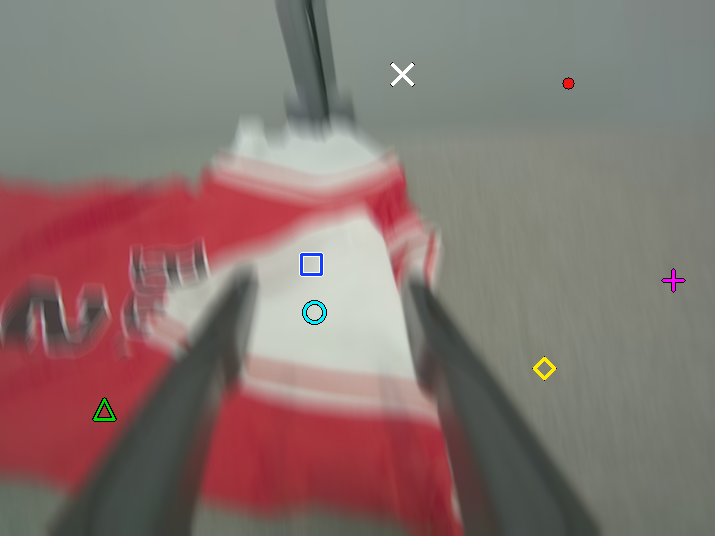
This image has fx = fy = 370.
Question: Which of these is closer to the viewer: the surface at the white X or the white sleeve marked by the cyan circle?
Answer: the white sleeve marked by the cyan circle

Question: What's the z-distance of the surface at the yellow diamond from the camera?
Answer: 192 millimeters

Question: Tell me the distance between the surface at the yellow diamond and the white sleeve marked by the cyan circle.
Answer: 123 millimeters

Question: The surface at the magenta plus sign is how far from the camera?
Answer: 215 millimeters

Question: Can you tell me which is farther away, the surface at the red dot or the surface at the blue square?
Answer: the surface at the red dot

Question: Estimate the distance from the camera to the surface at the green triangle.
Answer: 183 millimeters

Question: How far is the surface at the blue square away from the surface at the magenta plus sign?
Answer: 210 millimeters

